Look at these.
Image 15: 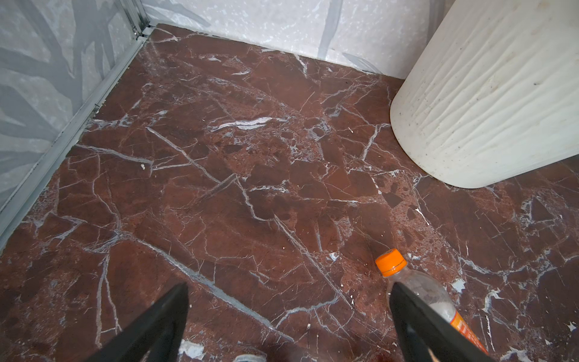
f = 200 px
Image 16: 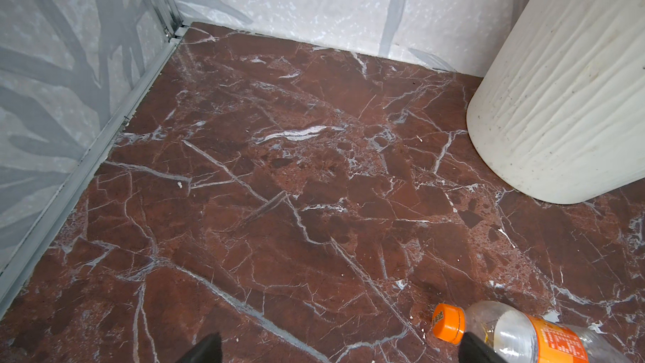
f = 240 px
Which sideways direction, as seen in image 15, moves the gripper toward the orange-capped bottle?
right
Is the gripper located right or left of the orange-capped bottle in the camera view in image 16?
left
